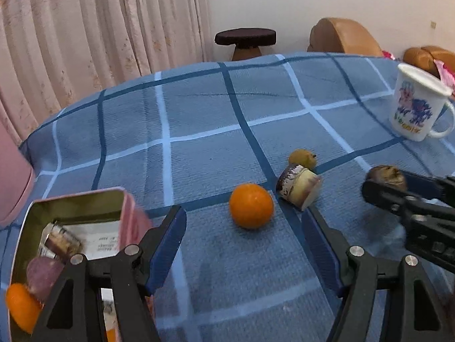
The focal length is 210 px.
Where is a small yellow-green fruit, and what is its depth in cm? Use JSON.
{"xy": [300, 156], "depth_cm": 19.7}
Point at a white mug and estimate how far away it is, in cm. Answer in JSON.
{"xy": [417, 117], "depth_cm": 21.2}
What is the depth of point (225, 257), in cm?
14.8
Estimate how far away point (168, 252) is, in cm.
8.5
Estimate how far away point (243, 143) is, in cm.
24.8
